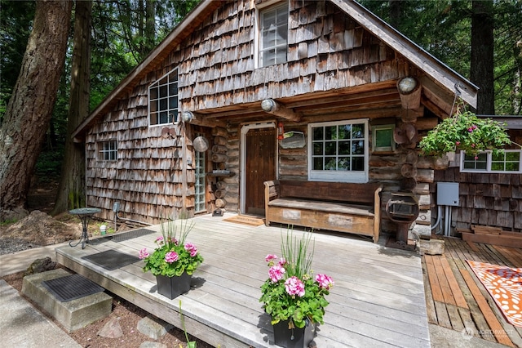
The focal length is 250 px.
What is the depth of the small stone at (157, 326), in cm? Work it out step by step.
Opposite edges: (138, 321), (166, 334)
Real size ≈ 30.1 cm
Size in pixels = √((166 − 138)² + (334 − 321)²) = 31 px
Depth = focal length × real size / size in pixels = 250 × 30.1 / 31 = 242.7 cm
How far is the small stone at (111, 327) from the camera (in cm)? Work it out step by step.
Opposite edges: (97, 332), (123, 332)
Real size ≈ 24.4 cm
Size in pixels = 123 − 97 = 26 px
Depth = focal length × real size / size in pixels = 250 × 24.4 / 26 = 234.6 cm
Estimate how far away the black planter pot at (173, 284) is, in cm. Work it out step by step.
Opposite edges: (156, 285), (190, 285)
Real size ≈ 31.0 cm
Size in pixels = 190 − 156 = 34 px
Depth = focal length × real size / size in pixels = 250 × 31.0 / 34 = 227.9 cm
